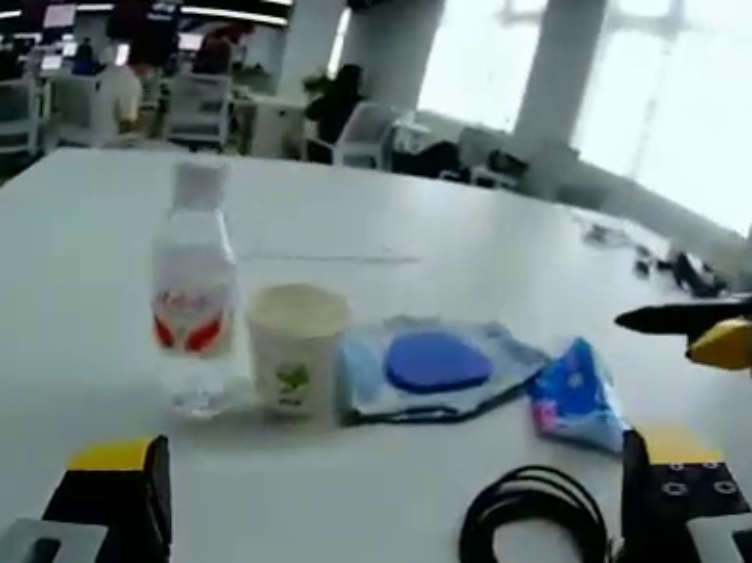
width (the paper cup at <297, 349>):
5.5 centimeters
the paper cup at <297, 349> tip-to-tip length:
10.1 centimeters
distant one of the paper cup at <297, 349>, the blue disc at <432, 365>:
the blue disc
